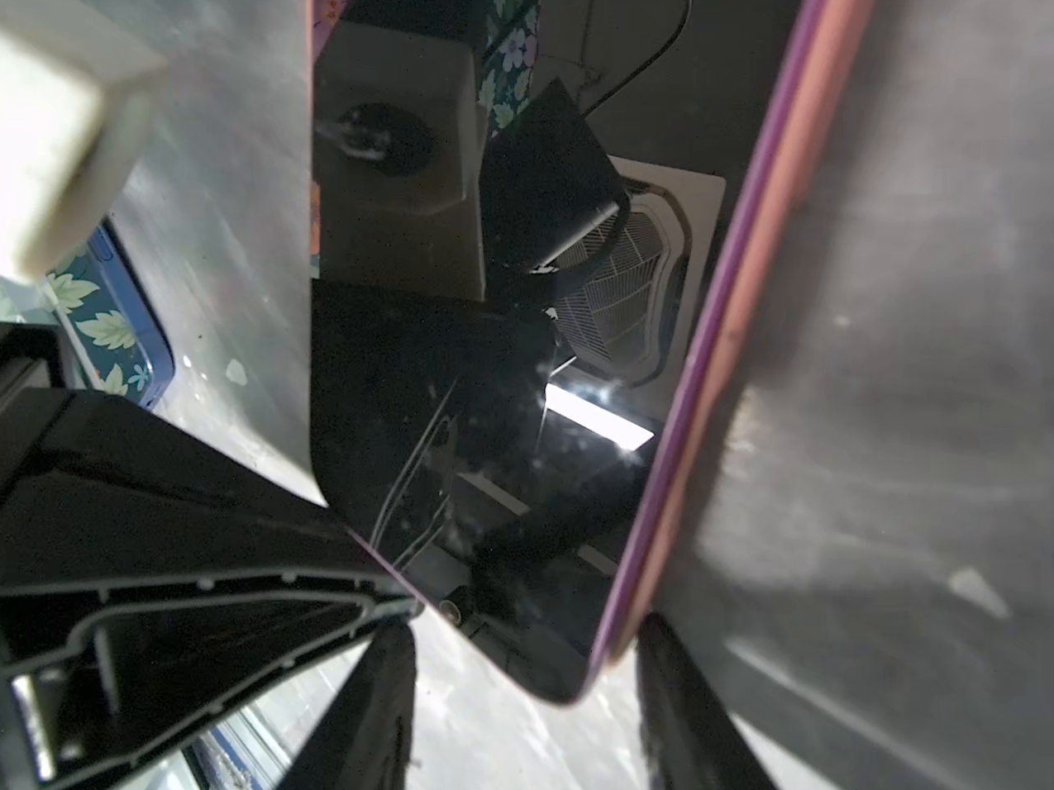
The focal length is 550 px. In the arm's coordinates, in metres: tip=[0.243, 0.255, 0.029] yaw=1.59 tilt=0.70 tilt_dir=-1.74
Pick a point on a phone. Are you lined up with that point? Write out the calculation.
Phone: pixel (511, 409)
Where the gripper would land if lowered vertically: (507, 645)
Gap right in the image ≈ -0.004 m
Gap up in the image ≈ 0.038 m
Image right, in the arm's axes = (cos(yaw), sin(yaw)) = (cos(1.59), sin(1.59)) = (-0.019, 1.000)
Image up, in the arm's axes = (-sin(yaw), cos(yaw)) = (-1.000, -0.019)
Move = gap right × image right + gap up × image up = -0.004 × (-0.019, 1.000) + 0.038 × (-1.000, -0.019) = (-0.038, -0.005) m
Goal = tip + move = (0.243, 0.255) + (-0.038, -0.005) = (0.205, 0.250) m
Length of the move = √((-0.038)² + (-0.005)²) = 0.038 m
Lined up (within 0.02 m)? 0.038 ≥ 0.02, so no
